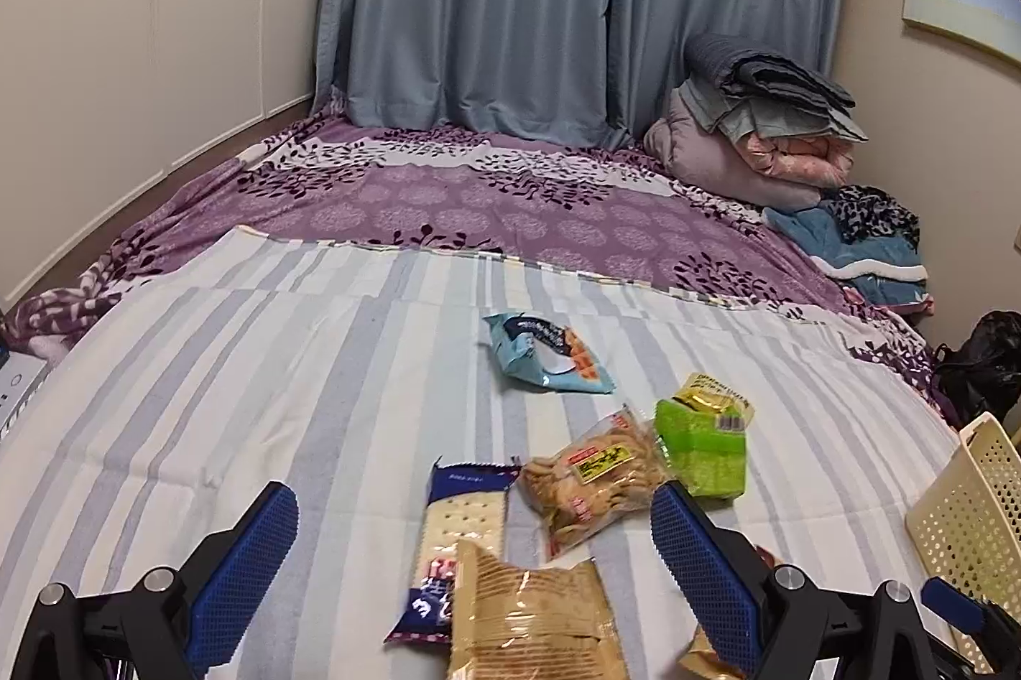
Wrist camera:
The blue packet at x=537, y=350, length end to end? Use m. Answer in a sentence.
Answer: Lengthwise, the blue packet at x=537, y=350 comes in at around 0.109 meters.
